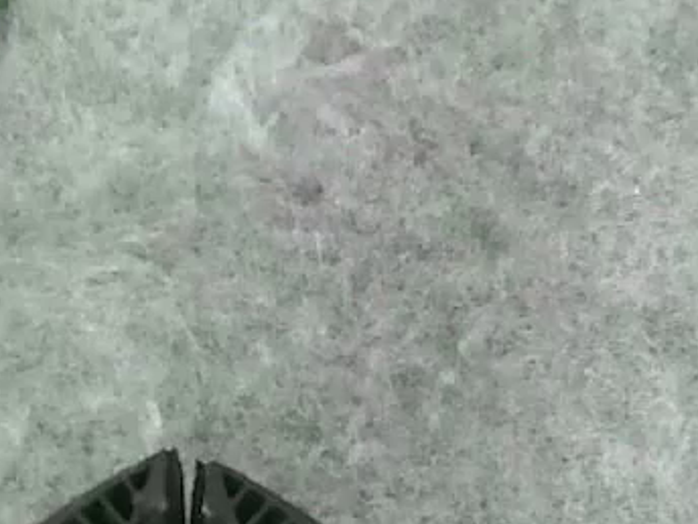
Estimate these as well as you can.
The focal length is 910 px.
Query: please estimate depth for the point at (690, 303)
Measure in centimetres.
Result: 16.6
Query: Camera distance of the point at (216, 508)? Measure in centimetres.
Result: 11.4
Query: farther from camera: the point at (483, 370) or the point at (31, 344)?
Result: point at (483, 370)
